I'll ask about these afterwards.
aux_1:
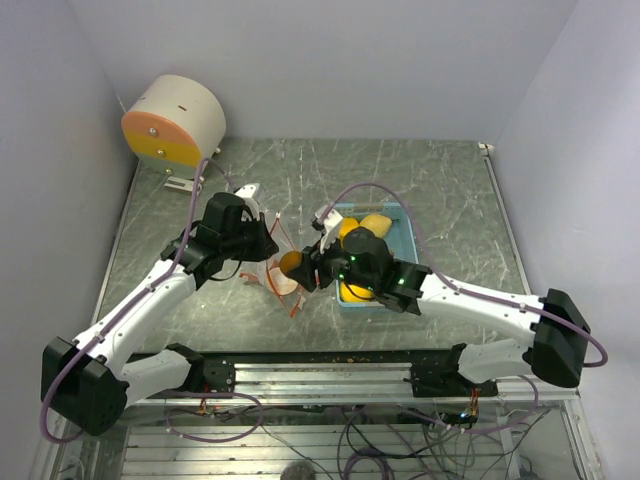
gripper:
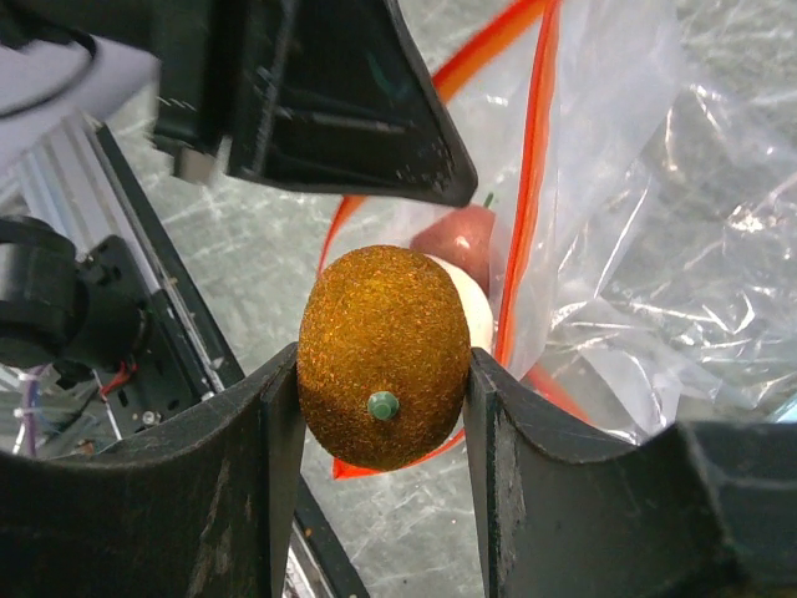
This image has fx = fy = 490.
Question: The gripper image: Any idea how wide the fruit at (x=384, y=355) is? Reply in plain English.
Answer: Around 0.042m, I'd say.

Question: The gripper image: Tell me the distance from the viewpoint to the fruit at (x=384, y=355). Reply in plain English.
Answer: Roughly 0.112m from the viewpoint.

